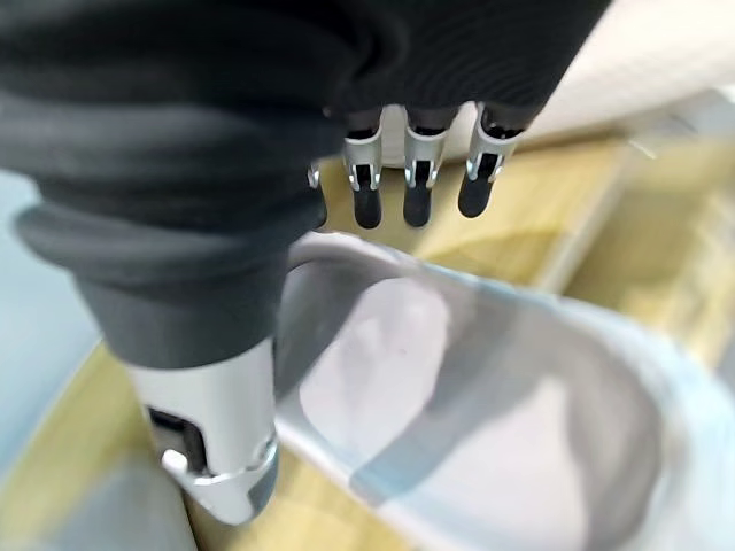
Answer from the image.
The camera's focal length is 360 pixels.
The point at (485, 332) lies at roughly 0.17 m from the camera.
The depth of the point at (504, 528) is 0.15 m.
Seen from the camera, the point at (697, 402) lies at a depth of 0.12 m.
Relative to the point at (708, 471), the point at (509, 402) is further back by 0.05 m.
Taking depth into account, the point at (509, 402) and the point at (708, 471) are 0.07 m apart.
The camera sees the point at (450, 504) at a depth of 0.15 m.
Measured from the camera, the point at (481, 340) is 0.17 m away.
